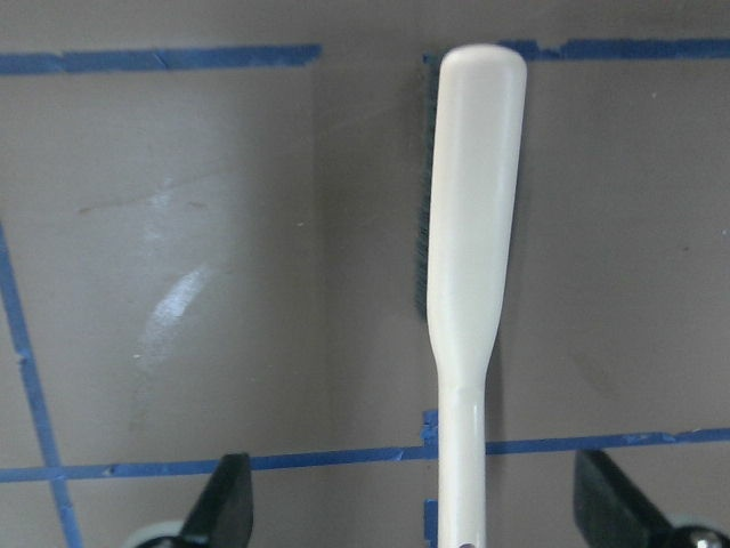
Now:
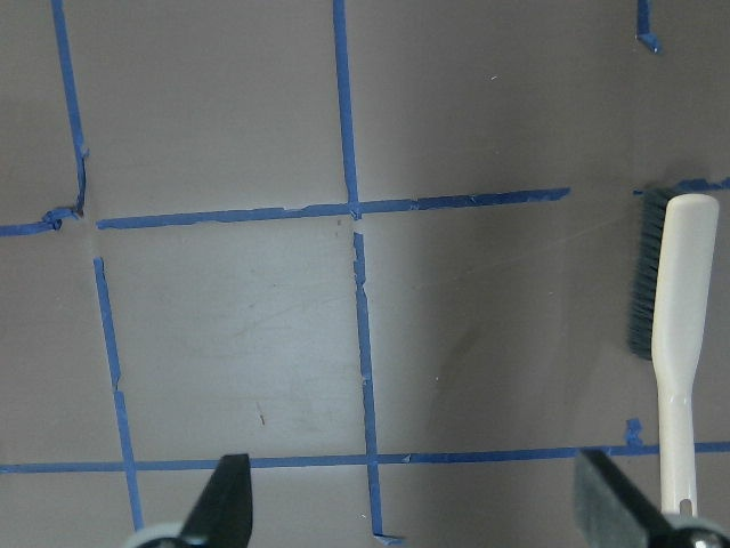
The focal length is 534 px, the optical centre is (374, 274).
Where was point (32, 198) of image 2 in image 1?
out of view
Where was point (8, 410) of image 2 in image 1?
out of view
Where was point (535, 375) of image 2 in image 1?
[278, 353]
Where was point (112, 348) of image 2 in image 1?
out of view
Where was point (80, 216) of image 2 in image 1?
out of view
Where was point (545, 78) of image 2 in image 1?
out of view
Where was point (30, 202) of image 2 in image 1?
out of view
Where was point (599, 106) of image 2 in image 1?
out of view
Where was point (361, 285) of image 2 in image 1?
out of view
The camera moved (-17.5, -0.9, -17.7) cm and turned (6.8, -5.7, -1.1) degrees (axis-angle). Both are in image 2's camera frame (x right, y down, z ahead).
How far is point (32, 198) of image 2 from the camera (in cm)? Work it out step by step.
Same point in image 1: out of view, so can't triangulate
Depth ≈ 48.4 cm
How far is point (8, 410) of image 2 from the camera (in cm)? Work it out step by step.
Same point in image 1: out of view, so can't triangulate
Depth ≈ 52.8 cm
